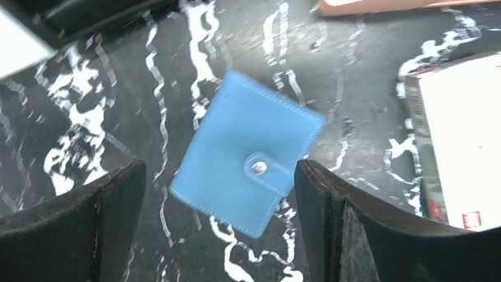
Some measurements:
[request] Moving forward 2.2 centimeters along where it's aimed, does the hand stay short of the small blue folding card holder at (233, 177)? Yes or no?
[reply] Yes.
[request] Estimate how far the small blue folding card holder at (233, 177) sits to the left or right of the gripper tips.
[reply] Right 0.6 centimeters.
